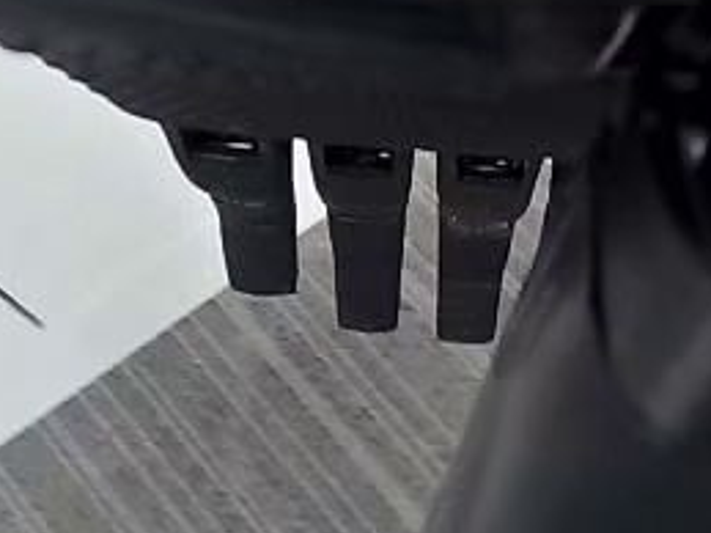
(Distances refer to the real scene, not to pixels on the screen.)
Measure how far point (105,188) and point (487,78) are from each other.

52.2 centimeters

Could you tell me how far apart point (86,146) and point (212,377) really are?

24.8 centimeters

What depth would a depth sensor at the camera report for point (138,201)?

58.3 centimeters

